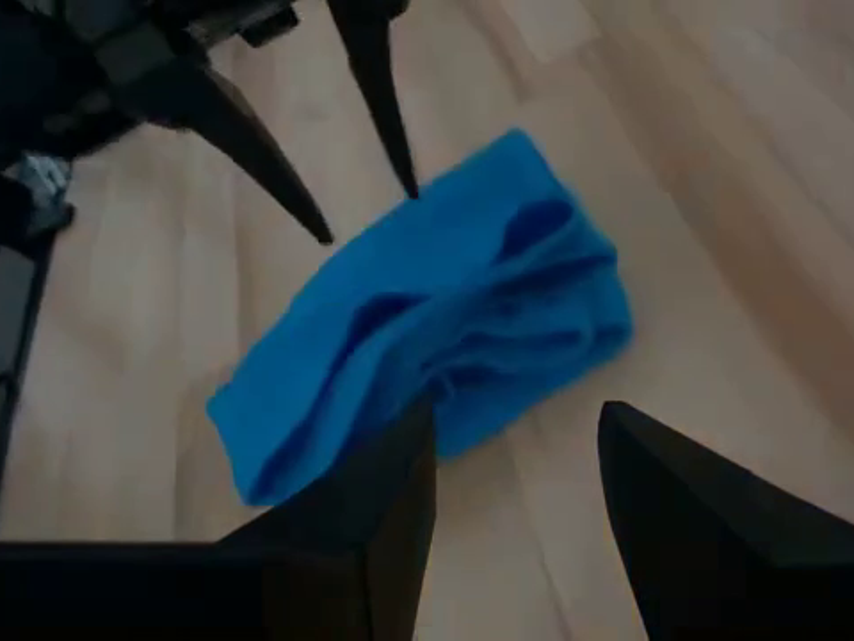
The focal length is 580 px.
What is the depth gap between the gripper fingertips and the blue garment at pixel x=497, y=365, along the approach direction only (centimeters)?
Approx. 11.7 centimeters.
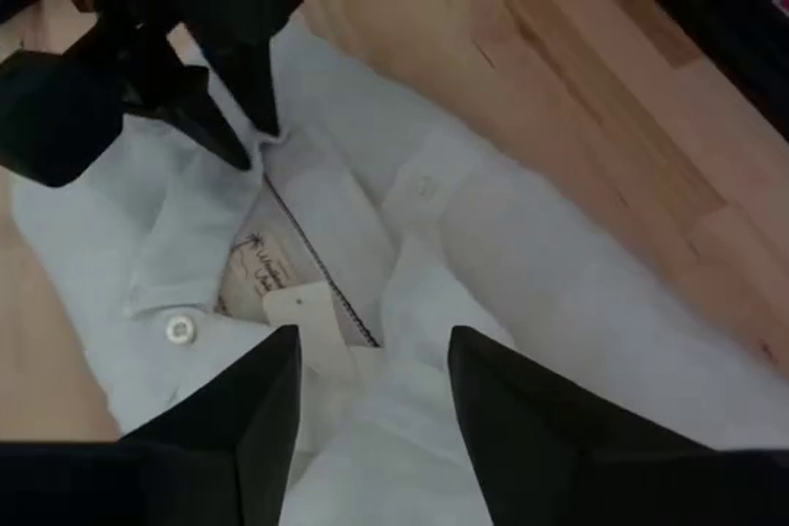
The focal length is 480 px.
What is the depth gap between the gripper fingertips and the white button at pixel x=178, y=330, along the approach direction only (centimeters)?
Approx. 11.5 centimeters.
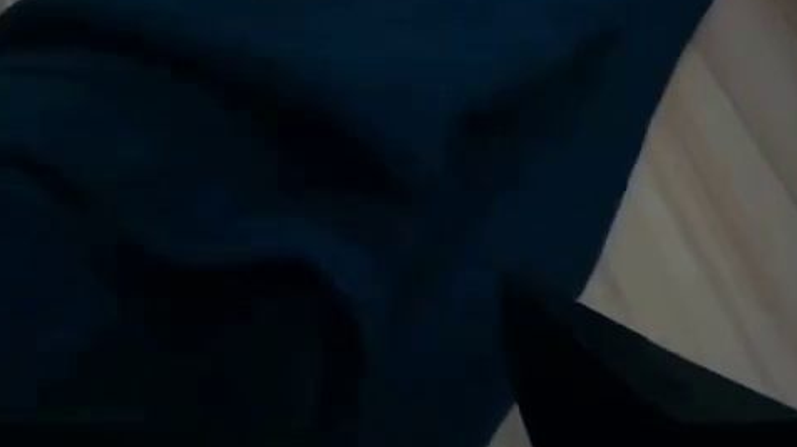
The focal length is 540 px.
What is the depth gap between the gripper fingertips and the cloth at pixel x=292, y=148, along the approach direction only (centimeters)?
Approx. 2.8 centimeters.
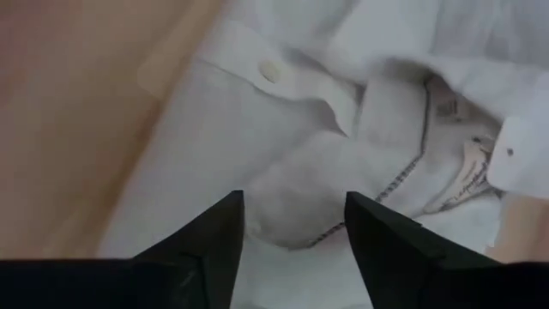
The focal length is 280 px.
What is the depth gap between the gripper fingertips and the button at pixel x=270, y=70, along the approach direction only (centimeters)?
Approx. 7.5 centimeters.
